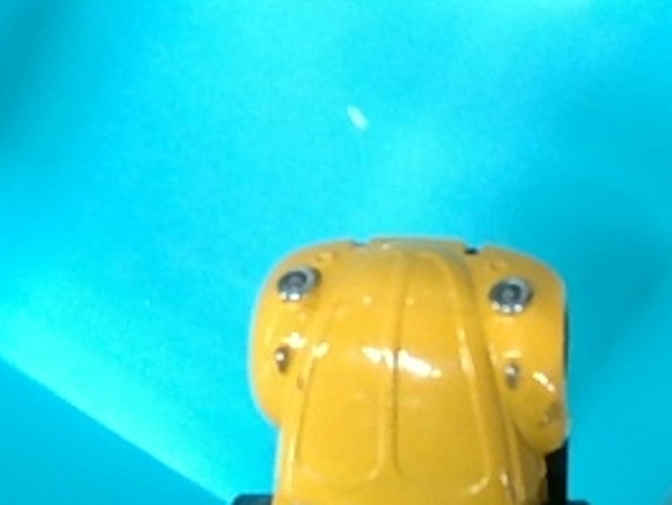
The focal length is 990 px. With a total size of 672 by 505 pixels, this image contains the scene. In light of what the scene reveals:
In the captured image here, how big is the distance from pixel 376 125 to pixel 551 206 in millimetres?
62

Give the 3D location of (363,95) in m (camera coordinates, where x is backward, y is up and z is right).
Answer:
(-0.315, 0.050, 0.009)

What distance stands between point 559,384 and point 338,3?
0.19 meters

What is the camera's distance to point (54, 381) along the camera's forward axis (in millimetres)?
380

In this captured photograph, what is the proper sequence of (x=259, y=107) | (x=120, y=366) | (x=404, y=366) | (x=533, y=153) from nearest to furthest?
(x=404, y=366)
(x=533, y=153)
(x=259, y=107)
(x=120, y=366)

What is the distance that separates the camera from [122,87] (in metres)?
0.34

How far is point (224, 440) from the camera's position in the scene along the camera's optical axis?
369 mm

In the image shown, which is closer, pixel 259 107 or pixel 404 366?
pixel 404 366

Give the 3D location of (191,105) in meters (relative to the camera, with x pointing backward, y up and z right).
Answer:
(-0.332, 0.049, -0.047)

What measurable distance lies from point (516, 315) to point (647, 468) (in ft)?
0.47

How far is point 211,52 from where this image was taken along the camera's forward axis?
32.4cm

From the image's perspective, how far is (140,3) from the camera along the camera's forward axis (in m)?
0.33

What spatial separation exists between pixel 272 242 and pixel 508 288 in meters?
0.20

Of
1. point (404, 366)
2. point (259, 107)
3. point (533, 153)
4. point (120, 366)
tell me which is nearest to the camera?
point (404, 366)

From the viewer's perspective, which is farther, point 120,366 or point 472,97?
point 120,366

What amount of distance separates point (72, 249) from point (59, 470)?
7.6 centimetres

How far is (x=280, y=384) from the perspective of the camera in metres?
0.15

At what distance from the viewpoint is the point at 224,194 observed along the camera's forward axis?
0.34 metres

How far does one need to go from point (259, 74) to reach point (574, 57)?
0.332ft

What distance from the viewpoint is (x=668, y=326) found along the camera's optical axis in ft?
0.97

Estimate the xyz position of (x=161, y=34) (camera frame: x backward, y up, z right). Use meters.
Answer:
(-0.327, 0.071, -0.056)

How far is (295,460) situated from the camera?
0.15 m

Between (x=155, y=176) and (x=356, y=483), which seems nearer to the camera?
(x=356, y=483)
